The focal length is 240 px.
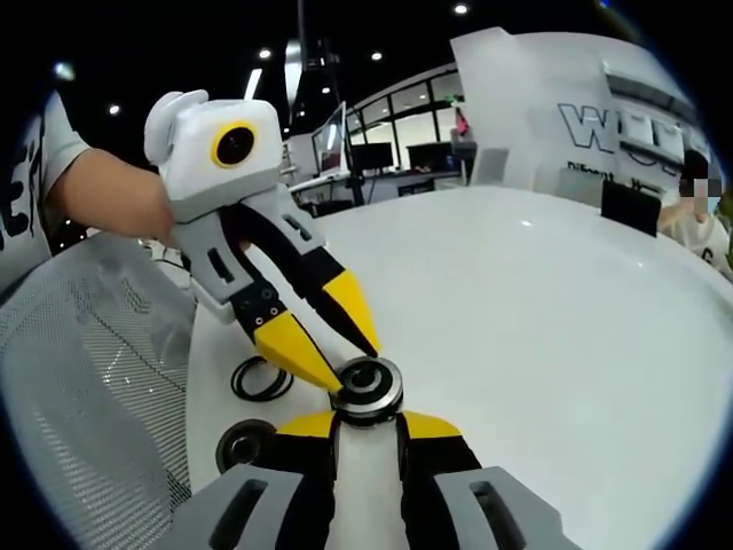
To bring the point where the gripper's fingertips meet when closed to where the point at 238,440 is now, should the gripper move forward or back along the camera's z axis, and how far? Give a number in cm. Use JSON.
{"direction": "back", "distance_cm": 3.3}

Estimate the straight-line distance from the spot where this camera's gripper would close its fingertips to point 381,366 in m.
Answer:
0.021

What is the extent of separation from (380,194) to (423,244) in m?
1.870

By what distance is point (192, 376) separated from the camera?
16.0 centimetres

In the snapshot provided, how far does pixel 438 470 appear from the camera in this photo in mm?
60

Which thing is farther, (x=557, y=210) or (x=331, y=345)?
(x=557, y=210)

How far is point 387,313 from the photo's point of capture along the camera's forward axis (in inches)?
8.16

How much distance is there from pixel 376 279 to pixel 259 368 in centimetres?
15.4

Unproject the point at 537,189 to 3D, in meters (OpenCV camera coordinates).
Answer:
(1.588, -0.956, 1.724)

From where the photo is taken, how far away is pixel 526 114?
4.647 ft

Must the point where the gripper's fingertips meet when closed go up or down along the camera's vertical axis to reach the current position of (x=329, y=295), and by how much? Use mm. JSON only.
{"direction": "up", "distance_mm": 60}

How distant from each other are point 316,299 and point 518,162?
8.233 feet

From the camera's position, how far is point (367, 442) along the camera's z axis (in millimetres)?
108

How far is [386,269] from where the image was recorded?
0.929ft

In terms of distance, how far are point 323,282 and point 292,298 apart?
0.142 m

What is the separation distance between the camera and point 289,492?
0.047 m

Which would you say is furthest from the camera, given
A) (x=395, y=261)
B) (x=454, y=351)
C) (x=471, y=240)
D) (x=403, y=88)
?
(x=403, y=88)

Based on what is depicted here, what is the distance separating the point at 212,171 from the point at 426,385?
0.557 feet

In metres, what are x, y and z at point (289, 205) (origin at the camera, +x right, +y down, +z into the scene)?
(-0.052, -0.057, 0.147)

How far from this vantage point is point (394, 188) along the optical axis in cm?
199.0

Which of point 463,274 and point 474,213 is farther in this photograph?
point 474,213

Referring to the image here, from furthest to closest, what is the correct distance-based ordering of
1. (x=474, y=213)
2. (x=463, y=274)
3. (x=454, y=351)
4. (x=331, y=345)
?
(x=474, y=213) → (x=463, y=274) → (x=331, y=345) → (x=454, y=351)

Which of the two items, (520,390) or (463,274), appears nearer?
(520,390)

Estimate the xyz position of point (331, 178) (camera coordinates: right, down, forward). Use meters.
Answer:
(-0.110, -0.336, 0.659)

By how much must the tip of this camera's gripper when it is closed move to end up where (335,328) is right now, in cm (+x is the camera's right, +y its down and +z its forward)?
(-2.3, -4.0, 1.2)

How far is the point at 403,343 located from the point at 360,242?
25.4 cm

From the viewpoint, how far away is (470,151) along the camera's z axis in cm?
193.0
